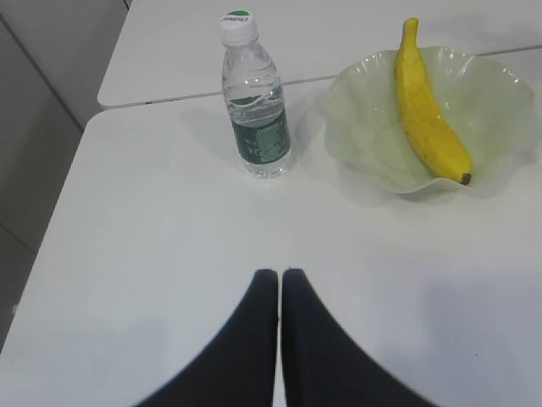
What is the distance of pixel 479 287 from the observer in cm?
35.3

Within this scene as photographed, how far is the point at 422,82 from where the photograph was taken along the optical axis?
463 mm

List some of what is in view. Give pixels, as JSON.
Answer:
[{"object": "upright water bottle", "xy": [255, 102]}]

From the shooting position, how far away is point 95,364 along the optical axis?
36.2 cm

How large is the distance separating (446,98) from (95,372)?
0.455 metres

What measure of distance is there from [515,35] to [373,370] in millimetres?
636

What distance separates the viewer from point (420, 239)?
39.0 cm

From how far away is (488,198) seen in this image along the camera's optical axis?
40.8cm

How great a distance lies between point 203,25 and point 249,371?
0.720 meters

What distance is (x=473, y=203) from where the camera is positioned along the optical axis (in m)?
0.407

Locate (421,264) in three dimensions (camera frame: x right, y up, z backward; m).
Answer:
(0.134, -0.067, -0.374)

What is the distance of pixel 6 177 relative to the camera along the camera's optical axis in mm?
1142

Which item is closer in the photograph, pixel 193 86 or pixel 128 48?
pixel 193 86

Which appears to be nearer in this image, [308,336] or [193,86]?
[308,336]

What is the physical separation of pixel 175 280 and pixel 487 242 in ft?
0.952

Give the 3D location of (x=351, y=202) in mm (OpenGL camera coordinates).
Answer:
(83, -13, -429)

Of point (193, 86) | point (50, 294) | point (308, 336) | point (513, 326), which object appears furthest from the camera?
point (193, 86)

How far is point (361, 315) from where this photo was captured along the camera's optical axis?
0.353m
